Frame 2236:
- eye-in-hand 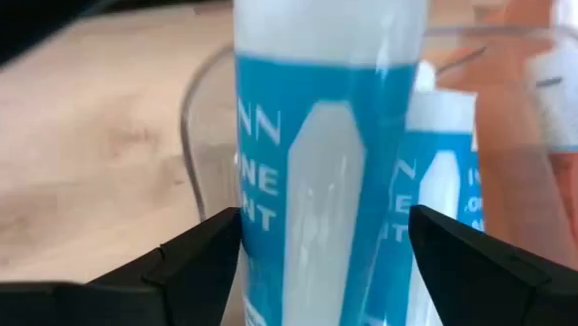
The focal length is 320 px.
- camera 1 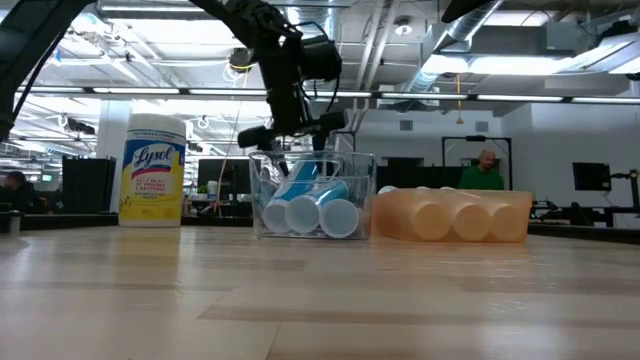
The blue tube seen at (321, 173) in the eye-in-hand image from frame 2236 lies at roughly 85 mm from the camera.
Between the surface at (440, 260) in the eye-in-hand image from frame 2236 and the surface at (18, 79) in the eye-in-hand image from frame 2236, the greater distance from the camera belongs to the surface at (18, 79) in the eye-in-hand image from frame 2236.
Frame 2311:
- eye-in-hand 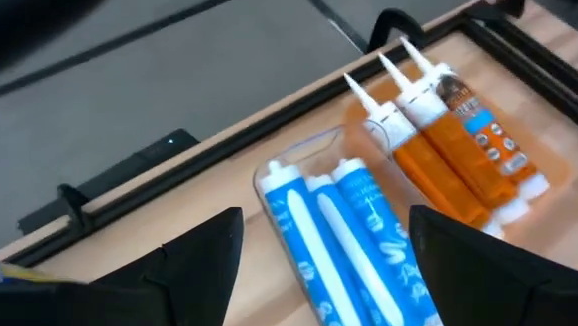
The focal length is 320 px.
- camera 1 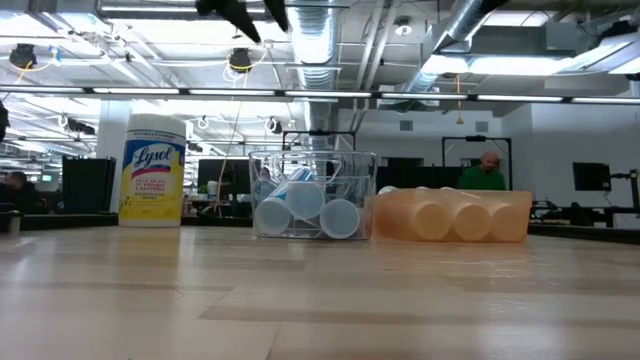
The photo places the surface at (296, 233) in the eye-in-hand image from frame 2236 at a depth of 89 mm.
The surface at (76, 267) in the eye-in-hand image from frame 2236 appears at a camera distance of 183 mm.
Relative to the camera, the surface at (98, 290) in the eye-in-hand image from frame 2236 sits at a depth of 43 mm.
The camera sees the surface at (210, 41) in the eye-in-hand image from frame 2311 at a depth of 1823 mm.
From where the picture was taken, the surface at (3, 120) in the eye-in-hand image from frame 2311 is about 1586 mm away.
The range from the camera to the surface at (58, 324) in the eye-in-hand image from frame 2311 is 37 mm.
